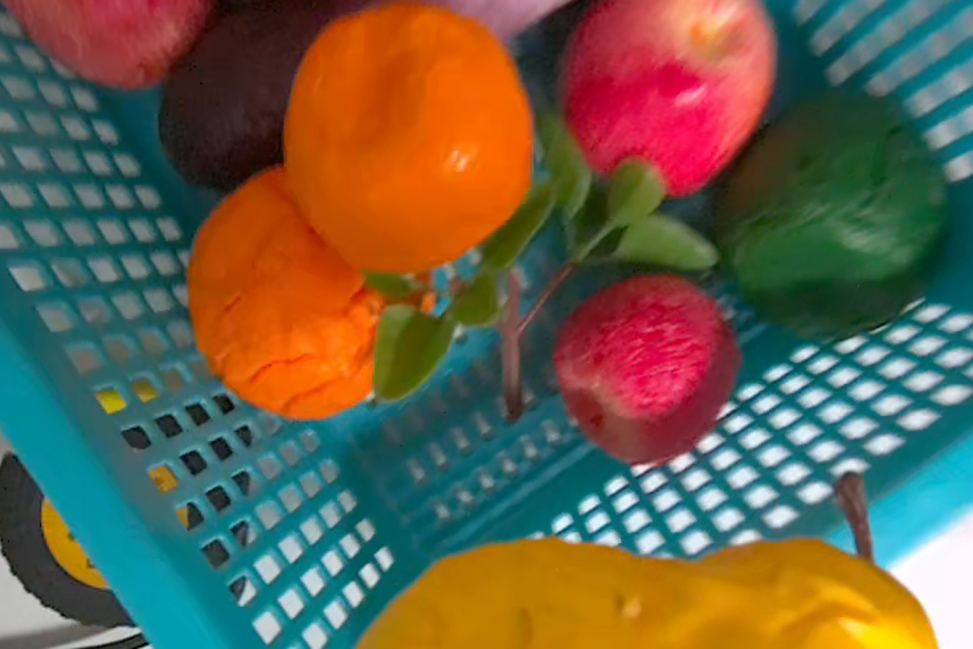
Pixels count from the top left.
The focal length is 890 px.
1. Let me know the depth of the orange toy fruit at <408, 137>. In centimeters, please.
Around 19.9 centimeters.
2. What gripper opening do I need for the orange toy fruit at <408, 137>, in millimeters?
It's about 58 millimeters across.
